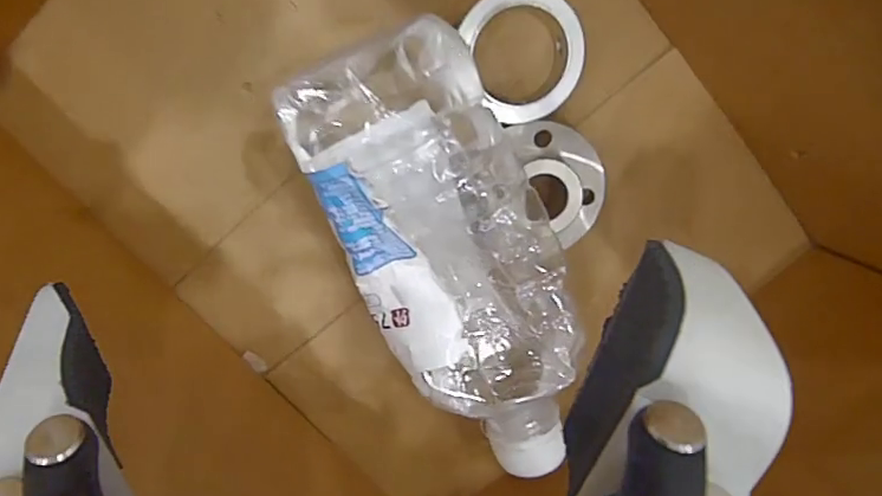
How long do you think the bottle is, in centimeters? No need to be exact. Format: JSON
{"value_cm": 18}
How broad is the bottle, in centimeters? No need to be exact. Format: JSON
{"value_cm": 7}
